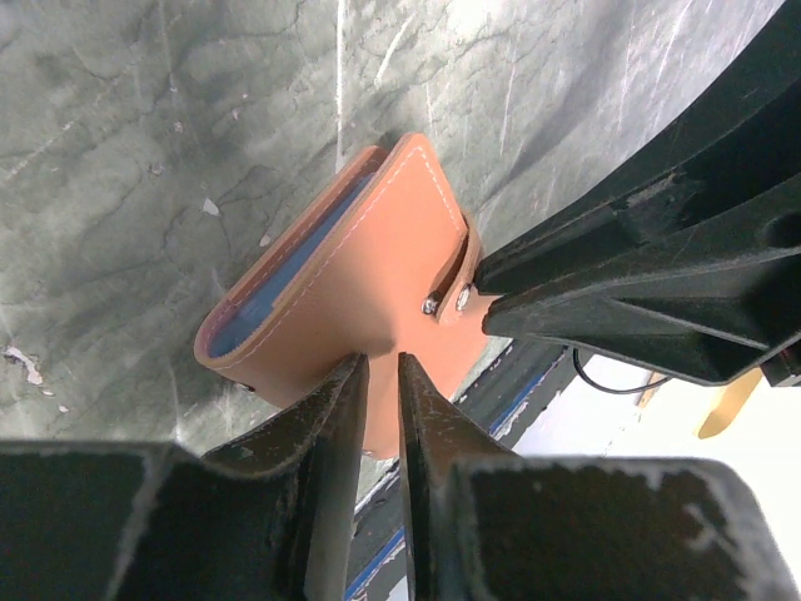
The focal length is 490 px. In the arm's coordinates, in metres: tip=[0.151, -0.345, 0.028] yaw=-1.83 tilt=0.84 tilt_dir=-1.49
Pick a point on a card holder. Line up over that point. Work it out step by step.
Card holder: at (368, 276)
Going straight down, the gripper lands at: (385, 353)
Offset right in the image ≈ -0.006 m
Offset up in the image ≈ 0.033 m
Image right, in the arm's axes = (cos(yaw), sin(yaw)) = (cos(-1.83), sin(-1.83)) = (-0.256, -0.967)
Image up, in the arm's axes = (-sin(yaw), cos(yaw)) = (0.967, -0.256)
Move = offset right × image right + offset up × image up = -0.006 × (-0.256, -0.967) + 0.033 × (0.967, -0.256) = (0.033, -0.003) m
Target = tip + move = (0.151, -0.345) + (0.033, -0.003) = (0.184, -0.348) m
Distance to move = √(0.033² + (-0.003)²) = 0.033 m
Lined up before moving (within 0.02 m)? 0.033 ≥ 0.02, so no
